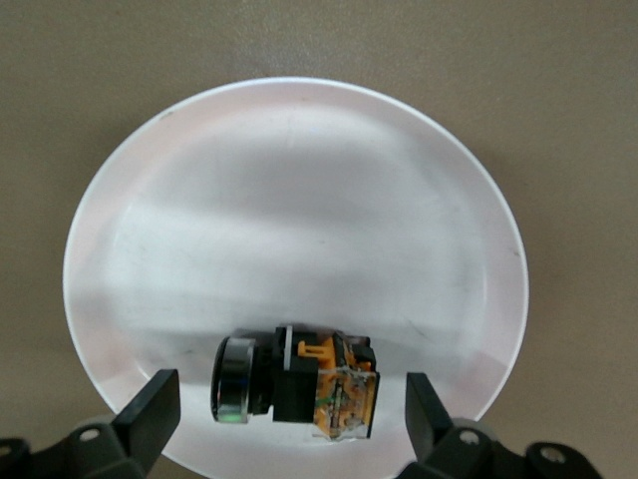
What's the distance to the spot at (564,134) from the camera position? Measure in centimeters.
14.9cm
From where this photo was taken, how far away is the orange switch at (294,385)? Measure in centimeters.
15.1cm
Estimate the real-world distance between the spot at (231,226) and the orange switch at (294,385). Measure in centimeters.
6.9cm
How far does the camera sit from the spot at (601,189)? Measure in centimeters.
15.5cm
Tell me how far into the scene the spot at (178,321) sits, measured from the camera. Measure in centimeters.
17.5cm
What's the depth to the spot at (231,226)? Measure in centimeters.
16.1cm
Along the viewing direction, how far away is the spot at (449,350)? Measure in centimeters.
17.5cm
